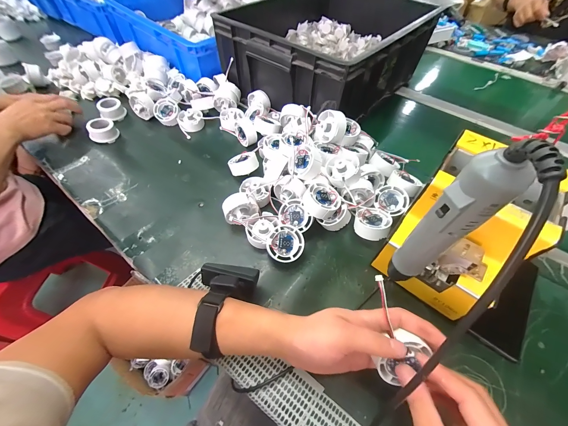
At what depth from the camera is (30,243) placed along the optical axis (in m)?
0.62

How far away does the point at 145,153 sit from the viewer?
49.5 cm

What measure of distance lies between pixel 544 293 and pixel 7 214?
1.07m

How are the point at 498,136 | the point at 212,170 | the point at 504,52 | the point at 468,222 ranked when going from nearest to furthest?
the point at 468,222, the point at 212,170, the point at 498,136, the point at 504,52

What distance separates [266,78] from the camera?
1.806ft

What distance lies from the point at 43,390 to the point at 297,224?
30.8cm

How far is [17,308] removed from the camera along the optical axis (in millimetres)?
698

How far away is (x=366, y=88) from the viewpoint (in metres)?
0.51

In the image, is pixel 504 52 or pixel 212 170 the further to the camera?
pixel 504 52

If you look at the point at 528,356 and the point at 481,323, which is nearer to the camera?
the point at 528,356

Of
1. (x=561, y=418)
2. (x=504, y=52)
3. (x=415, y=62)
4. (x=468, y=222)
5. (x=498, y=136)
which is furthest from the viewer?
(x=504, y=52)

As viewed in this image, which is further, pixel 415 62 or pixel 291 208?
pixel 415 62

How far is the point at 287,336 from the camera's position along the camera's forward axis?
0.23 m

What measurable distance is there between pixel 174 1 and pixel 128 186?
2.438 ft

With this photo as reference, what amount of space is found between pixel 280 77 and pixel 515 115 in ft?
3.01

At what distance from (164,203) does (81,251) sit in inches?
21.94

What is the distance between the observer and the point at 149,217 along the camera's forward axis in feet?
1.36

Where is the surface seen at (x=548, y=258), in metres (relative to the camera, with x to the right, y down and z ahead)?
(0.402, 0.069, 0.365)

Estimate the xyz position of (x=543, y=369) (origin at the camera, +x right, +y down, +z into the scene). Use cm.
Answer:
(31.5, 19.0, 29.2)

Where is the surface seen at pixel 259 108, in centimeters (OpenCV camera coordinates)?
(-5.5, -23.3, 53.2)

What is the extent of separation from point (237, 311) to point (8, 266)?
74.7 centimetres

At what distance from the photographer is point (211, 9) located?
733 millimetres

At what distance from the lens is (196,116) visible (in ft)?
1.79
